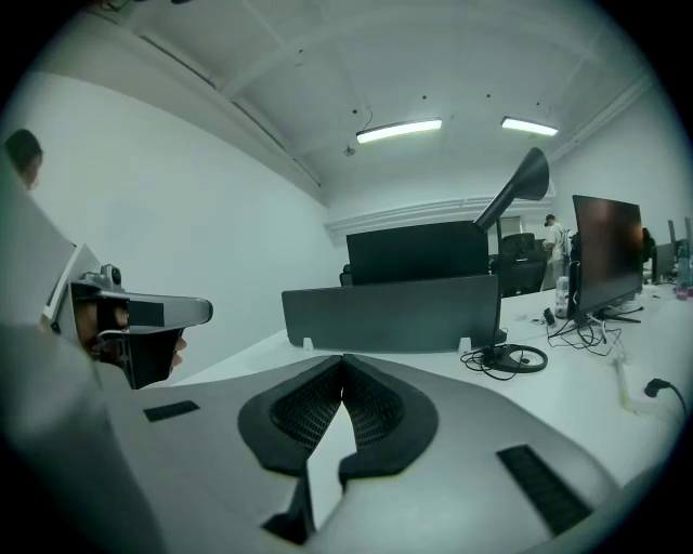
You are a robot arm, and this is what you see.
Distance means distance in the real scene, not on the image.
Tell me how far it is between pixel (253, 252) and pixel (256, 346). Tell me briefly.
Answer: About 1.18 m apart.
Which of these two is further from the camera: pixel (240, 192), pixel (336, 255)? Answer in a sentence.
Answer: The farther one is pixel (336, 255).
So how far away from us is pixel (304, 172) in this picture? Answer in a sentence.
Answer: Its depth is about 3.02 m.
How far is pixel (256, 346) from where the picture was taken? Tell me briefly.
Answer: Maybe 0.69 m.
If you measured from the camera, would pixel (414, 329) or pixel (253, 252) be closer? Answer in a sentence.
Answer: Pixel (414, 329) is nearer.
